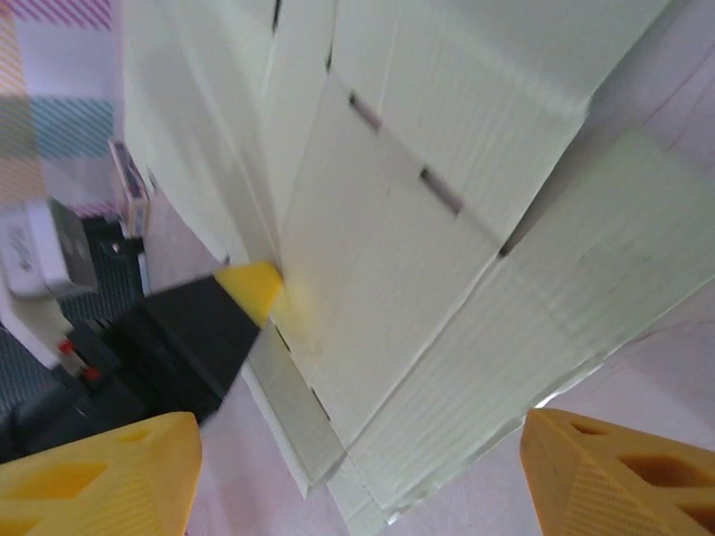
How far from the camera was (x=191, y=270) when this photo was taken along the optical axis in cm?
38.0

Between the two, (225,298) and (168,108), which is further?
(168,108)

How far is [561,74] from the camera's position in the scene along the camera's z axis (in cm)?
10.4

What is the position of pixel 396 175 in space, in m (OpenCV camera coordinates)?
(0.016, -0.033, 0.156)

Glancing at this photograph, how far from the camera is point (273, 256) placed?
0.247 meters

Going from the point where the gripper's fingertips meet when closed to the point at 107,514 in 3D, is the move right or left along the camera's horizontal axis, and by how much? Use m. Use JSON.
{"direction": "left", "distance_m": 0.036}

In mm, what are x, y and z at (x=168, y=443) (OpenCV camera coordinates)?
(-34, 32, 81)

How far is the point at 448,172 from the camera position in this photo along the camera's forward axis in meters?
0.137

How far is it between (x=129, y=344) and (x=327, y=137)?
0.121 m

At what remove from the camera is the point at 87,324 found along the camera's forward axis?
17.6 cm

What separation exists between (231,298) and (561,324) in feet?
0.492

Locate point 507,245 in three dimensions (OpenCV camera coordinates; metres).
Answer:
(0.044, -0.007, 0.125)

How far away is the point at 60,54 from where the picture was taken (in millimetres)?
459

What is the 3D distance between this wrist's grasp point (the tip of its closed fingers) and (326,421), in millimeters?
150

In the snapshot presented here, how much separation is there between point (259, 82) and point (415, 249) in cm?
12.9

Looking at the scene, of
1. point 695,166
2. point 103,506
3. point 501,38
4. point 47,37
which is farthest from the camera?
point 47,37

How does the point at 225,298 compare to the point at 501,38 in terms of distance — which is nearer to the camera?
the point at 501,38

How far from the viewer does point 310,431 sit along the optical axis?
254mm

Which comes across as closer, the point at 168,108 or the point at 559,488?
the point at 559,488

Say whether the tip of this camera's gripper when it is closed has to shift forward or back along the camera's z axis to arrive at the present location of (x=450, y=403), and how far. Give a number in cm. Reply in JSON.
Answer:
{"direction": "forward", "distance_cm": 6.4}

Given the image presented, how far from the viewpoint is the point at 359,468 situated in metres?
0.217

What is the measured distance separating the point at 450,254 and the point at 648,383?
0.064 meters

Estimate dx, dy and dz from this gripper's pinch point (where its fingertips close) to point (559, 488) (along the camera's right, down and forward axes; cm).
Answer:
(3.5, 0.4, -1.5)

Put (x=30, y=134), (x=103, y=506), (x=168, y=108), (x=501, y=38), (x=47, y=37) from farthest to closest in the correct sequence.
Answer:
1. (x=30, y=134)
2. (x=47, y=37)
3. (x=168, y=108)
4. (x=501, y=38)
5. (x=103, y=506)

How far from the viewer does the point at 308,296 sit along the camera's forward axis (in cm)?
22.4

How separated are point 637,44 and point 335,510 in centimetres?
25.1

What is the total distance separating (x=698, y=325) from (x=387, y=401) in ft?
0.395
